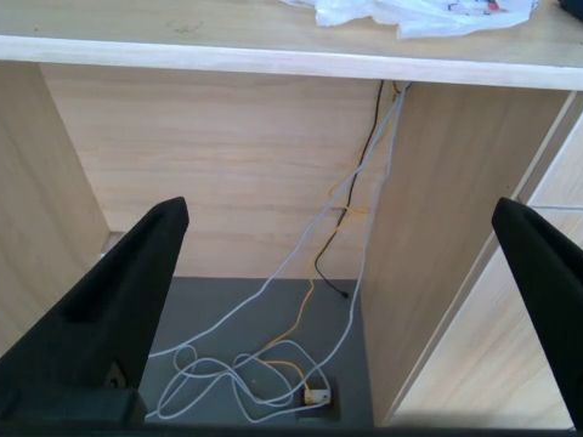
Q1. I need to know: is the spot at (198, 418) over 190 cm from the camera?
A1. No

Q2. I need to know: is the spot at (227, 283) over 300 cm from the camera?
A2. No

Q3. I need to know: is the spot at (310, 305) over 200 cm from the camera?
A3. No

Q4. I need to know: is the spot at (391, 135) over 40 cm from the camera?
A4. Yes

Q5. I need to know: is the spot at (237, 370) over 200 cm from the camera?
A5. No

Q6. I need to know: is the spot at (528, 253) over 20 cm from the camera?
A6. No

